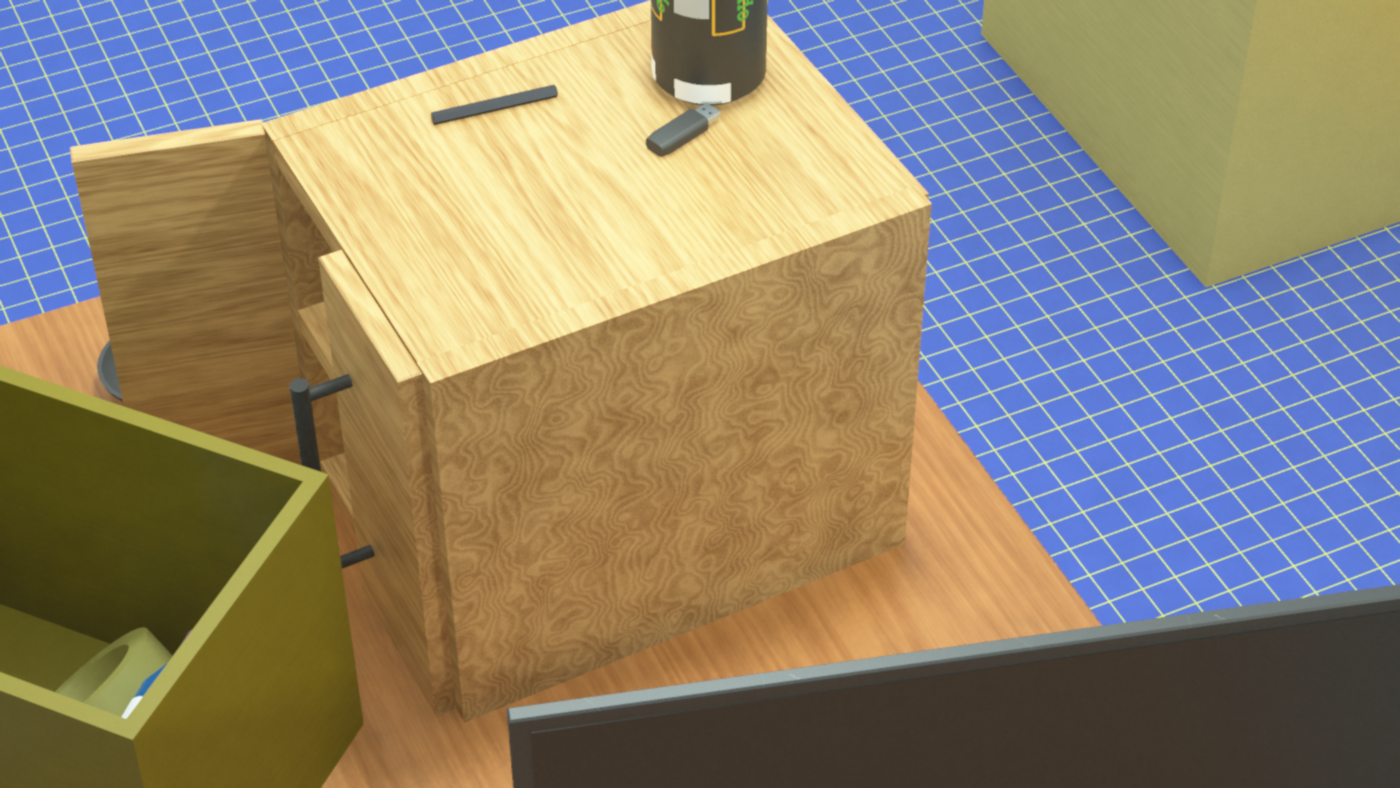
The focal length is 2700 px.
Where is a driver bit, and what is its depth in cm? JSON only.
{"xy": [494, 104], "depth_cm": 159.4}
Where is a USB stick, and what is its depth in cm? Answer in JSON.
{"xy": [681, 130], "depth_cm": 157.1}
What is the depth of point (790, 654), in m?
1.678
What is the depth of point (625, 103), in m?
1.604
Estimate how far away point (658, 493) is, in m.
1.589
